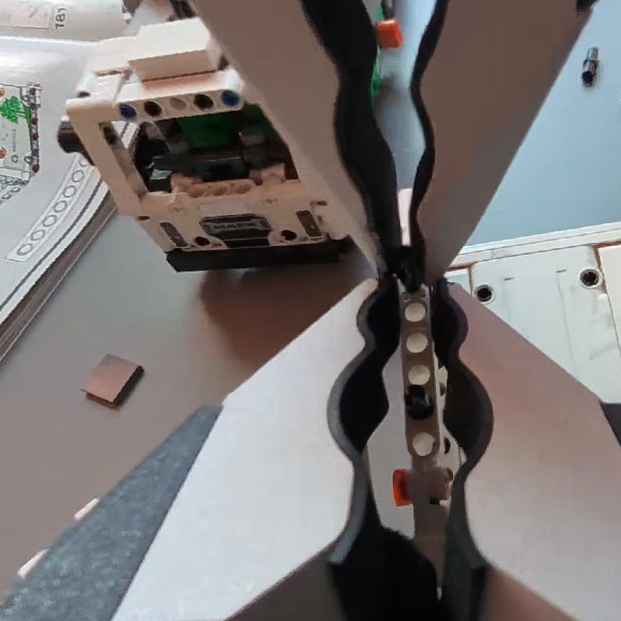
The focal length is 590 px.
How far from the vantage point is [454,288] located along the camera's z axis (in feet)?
0.409

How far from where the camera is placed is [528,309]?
168mm

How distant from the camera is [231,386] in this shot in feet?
0.686

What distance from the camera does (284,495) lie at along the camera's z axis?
0.080 m

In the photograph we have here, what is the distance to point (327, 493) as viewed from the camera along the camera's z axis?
0.260 feet

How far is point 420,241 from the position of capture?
120 mm

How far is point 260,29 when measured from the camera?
9.8cm

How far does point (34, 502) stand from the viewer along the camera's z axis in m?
0.210

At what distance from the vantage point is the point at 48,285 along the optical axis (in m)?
0.267

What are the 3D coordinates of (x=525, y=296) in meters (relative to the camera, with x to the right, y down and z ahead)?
(0.066, -0.005, 0.171)
